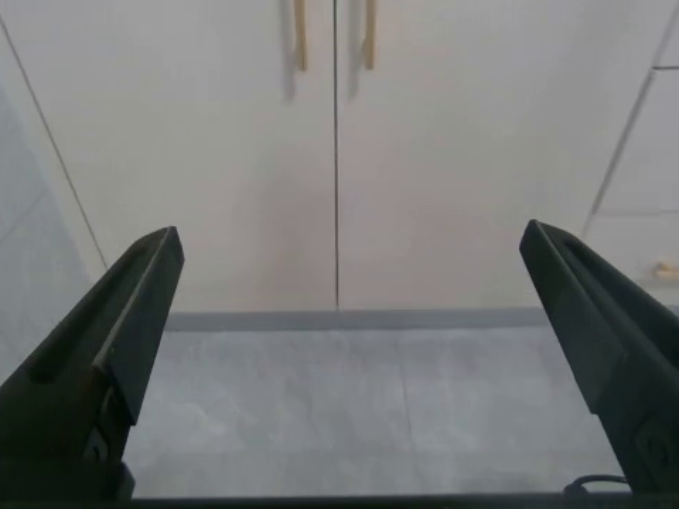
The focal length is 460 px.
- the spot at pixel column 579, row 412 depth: 840 mm
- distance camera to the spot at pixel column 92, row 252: 761 mm
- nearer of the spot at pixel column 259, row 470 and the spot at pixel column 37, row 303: The spot at pixel column 37, row 303
